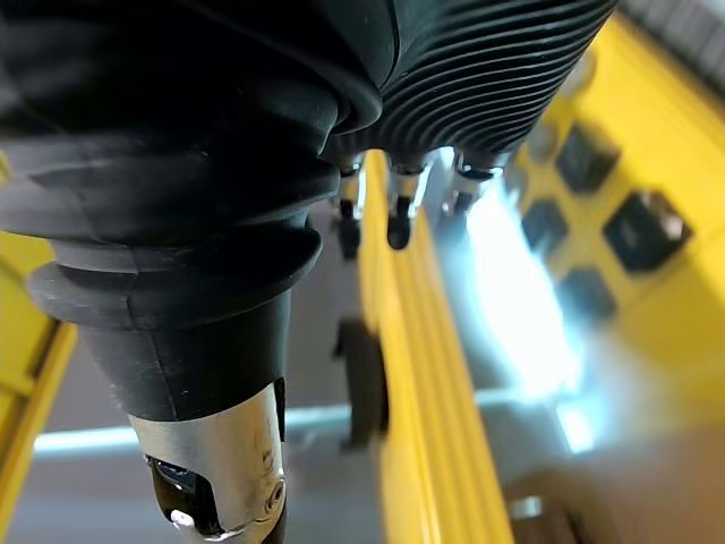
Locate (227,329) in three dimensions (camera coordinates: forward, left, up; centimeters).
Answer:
(6.5, 2.4, -0.8)

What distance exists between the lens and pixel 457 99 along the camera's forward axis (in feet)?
0.271

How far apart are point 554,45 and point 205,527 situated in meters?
0.148

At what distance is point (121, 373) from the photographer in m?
0.069

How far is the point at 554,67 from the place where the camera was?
7.5 cm

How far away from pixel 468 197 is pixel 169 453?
5.46 inches

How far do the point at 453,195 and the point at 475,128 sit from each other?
6.7cm

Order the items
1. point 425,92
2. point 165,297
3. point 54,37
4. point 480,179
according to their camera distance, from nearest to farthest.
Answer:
point 54,37
point 165,297
point 425,92
point 480,179

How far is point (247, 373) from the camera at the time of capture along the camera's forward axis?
0.075 m

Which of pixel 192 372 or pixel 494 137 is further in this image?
pixel 494 137

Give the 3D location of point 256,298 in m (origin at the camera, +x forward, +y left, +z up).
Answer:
(0.061, 0.017, -0.002)

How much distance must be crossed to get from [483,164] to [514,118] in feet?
0.093

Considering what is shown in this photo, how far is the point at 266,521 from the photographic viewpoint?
109 millimetres

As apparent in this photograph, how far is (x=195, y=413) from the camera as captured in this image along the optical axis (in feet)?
0.253

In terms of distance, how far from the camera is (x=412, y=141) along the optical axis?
9.9cm

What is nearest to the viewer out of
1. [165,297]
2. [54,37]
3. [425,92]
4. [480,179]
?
[54,37]

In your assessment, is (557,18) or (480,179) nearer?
(557,18)

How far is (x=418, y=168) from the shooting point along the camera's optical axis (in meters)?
0.136

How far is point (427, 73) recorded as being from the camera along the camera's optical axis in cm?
7.4

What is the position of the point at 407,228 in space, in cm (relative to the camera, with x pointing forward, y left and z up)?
(18.6, -2.9, 3.1)

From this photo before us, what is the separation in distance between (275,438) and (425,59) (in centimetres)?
9.8

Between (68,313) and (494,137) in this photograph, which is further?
(494,137)

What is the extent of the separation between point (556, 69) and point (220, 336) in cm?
9.2
